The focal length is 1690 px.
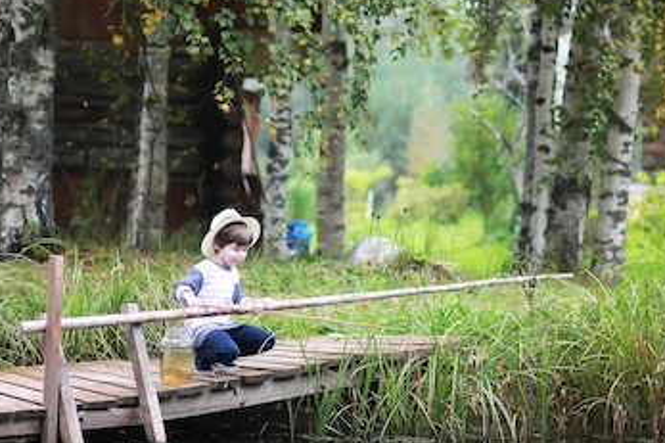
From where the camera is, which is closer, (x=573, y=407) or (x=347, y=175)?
(x=573, y=407)

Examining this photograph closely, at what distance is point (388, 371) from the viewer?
1065cm

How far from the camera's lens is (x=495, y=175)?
96.3ft

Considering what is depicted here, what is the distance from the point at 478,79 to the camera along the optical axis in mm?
20918

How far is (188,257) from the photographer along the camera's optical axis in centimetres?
1543

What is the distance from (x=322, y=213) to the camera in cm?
1815

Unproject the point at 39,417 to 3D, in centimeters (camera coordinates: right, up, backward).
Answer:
(-157, -105, -907)

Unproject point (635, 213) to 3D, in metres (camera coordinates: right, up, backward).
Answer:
(4.28, 0.11, -24.09)

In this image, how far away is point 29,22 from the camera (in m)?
14.1

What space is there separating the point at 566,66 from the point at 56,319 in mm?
8375

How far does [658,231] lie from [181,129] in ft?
19.4

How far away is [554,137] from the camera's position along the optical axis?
17381mm

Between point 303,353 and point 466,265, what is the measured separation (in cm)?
929

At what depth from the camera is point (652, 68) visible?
1683 cm

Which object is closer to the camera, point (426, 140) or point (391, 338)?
point (391, 338)

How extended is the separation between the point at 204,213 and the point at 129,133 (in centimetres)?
133

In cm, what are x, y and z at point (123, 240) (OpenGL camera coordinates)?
(-204, -19, -1652)

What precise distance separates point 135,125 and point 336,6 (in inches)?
248

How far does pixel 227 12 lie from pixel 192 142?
643cm

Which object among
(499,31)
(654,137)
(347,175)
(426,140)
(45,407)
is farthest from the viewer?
(426,140)

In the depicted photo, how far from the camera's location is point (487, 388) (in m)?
10.3

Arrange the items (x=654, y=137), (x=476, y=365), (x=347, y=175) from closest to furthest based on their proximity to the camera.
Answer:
(x=476, y=365)
(x=654, y=137)
(x=347, y=175)

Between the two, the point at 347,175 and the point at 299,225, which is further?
the point at 347,175
